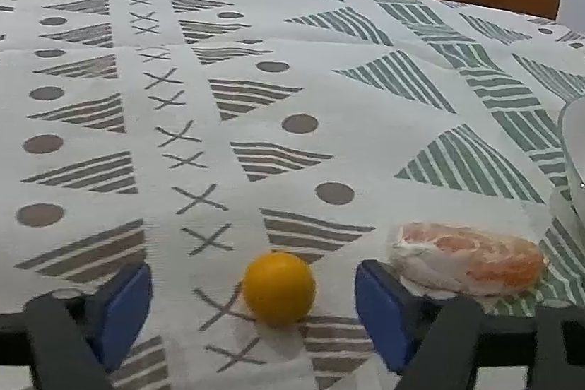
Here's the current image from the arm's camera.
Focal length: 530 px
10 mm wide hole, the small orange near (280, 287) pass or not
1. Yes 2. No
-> 2
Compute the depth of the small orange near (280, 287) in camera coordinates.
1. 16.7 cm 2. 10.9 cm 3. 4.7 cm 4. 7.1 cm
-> 1
